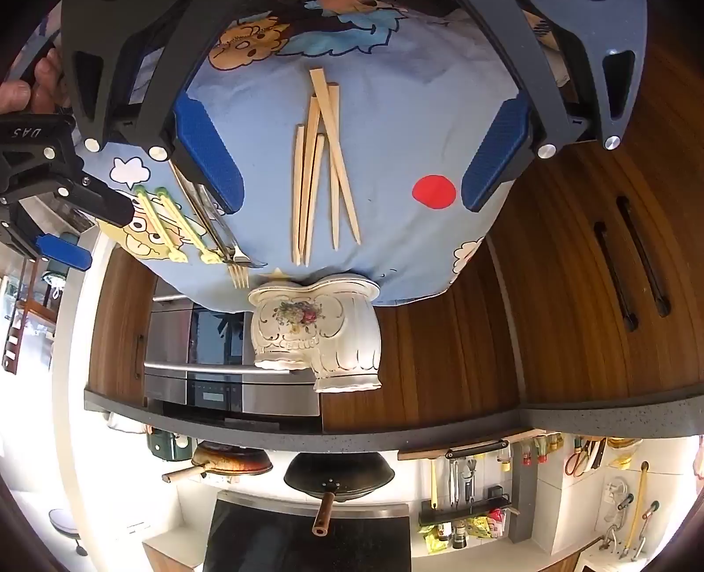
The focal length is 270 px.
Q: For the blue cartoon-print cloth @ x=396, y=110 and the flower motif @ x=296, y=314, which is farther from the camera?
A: the flower motif
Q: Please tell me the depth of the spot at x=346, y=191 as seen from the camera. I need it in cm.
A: 20.8 cm
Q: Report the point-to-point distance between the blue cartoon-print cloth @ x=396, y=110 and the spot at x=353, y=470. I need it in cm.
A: 81.4 cm
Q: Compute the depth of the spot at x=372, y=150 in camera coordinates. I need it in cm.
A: 17.6 cm
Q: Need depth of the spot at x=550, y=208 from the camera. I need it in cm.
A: 37.3 cm
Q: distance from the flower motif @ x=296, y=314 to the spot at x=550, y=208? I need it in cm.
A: 45.2 cm
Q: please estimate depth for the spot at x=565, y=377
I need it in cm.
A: 35.3 cm
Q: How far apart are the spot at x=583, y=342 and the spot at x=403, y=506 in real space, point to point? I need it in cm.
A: 100.2 cm
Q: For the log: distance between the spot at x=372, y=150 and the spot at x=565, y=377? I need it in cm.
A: 47.9 cm
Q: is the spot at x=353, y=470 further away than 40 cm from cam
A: yes
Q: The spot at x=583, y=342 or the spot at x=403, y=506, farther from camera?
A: the spot at x=403, y=506
